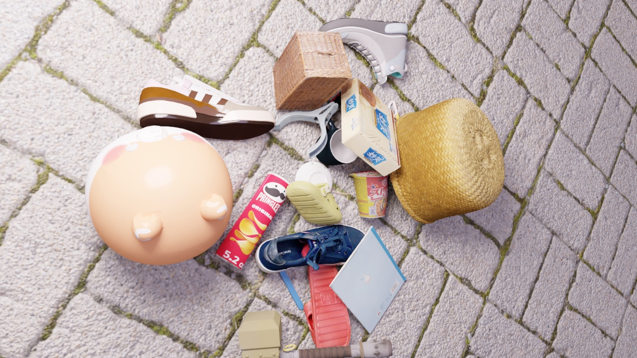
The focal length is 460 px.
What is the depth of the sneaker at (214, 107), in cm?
98.8
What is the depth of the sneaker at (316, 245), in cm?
106.3
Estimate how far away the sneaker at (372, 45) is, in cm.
118.7
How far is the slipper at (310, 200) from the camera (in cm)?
107.7
